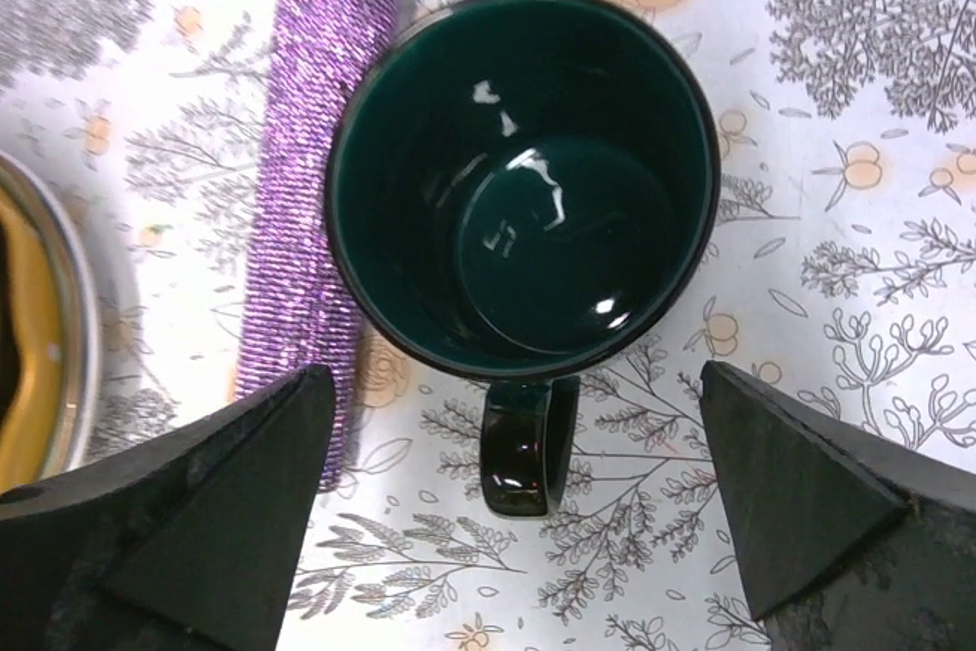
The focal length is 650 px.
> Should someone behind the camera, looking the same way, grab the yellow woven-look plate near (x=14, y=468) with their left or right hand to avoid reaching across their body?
left
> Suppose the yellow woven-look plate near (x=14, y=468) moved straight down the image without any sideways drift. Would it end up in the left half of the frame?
yes
